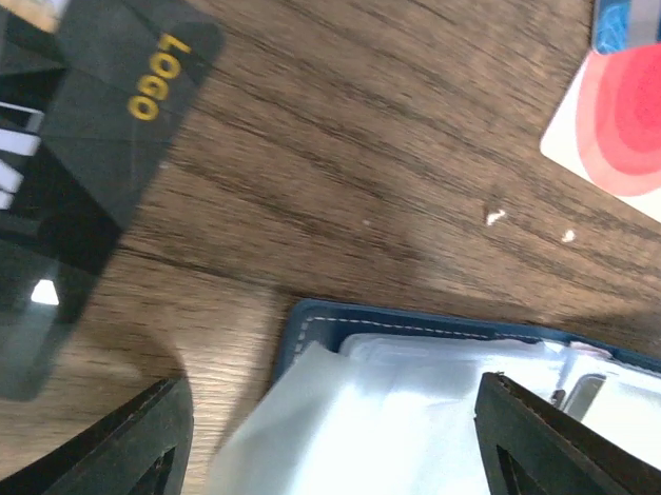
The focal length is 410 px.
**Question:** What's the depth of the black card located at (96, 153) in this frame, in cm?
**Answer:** 7.4 cm

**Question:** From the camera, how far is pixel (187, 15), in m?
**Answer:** 0.070 m

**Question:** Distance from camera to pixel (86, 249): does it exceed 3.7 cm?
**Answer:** yes

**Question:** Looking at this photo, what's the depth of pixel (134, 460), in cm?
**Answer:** 6.9 cm

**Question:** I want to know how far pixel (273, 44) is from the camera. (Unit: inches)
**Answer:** 3.0 in

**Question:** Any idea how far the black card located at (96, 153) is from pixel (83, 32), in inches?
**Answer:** 0.8 in

